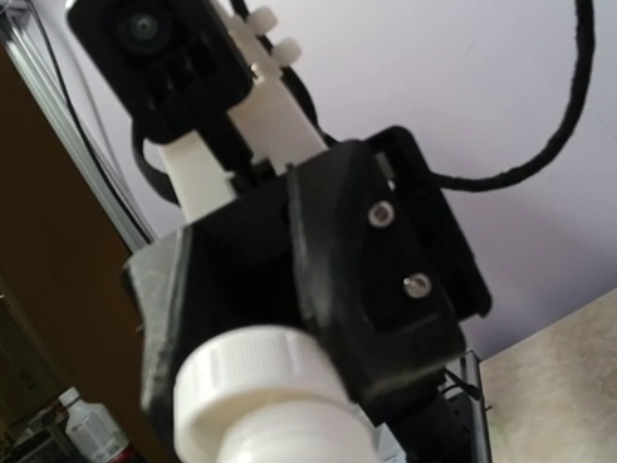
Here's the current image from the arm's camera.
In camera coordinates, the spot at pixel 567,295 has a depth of 0.769 metres.
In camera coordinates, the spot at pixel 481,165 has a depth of 0.759 metres.
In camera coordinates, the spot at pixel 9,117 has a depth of 1.454 metres.
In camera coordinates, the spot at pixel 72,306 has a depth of 1.536 metres.
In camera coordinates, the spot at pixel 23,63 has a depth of 0.811 metres.
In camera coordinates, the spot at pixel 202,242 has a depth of 0.178 metres.
